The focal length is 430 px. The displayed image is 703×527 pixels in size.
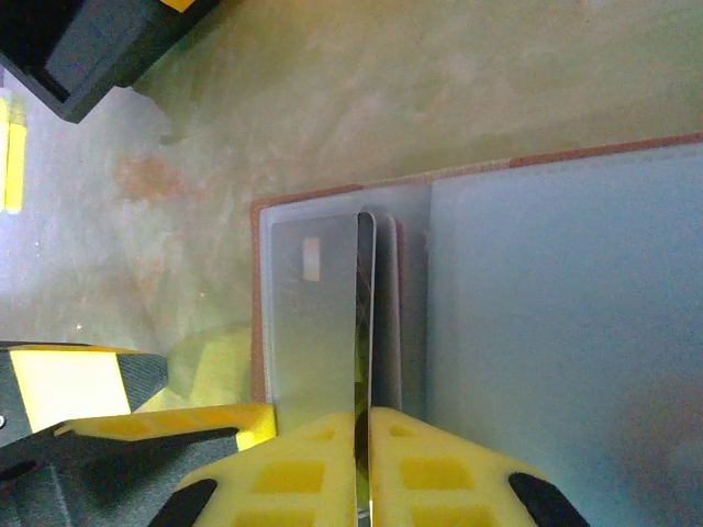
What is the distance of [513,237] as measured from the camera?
0.10 meters

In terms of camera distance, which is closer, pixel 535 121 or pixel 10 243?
pixel 535 121

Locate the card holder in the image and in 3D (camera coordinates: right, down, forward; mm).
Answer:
(549, 331), at (41, 14, 89)

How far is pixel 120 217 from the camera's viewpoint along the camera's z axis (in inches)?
9.85

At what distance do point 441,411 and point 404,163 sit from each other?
0.217 ft

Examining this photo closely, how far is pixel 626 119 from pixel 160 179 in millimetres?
203

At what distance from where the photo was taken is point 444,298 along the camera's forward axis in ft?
0.34

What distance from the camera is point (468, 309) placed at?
101 mm

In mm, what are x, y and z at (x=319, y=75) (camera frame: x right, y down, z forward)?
(-12, -63, 143)

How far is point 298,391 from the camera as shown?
0.14m

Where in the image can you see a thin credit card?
(363, 318)

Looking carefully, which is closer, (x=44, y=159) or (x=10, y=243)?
(x=44, y=159)

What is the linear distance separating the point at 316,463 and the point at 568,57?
9.6 cm

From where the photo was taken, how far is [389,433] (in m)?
0.08

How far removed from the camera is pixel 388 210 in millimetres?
119

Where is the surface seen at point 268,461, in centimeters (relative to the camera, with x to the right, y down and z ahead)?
(-1.4, 3.3, 7.1)

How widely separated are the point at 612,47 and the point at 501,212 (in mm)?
39

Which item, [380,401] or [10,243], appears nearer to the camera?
[380,401]

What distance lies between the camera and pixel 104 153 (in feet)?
0.89
